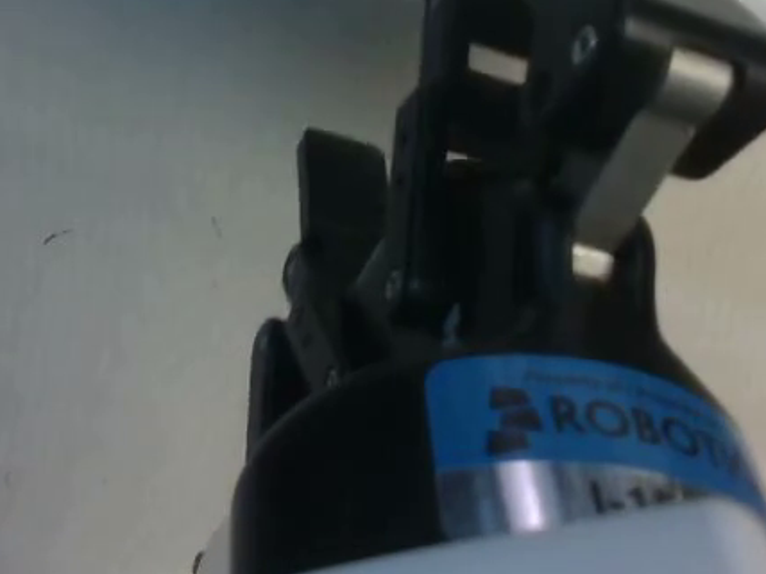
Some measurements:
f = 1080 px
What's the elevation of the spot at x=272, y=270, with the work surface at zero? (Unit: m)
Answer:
0.000
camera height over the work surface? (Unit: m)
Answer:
0.534
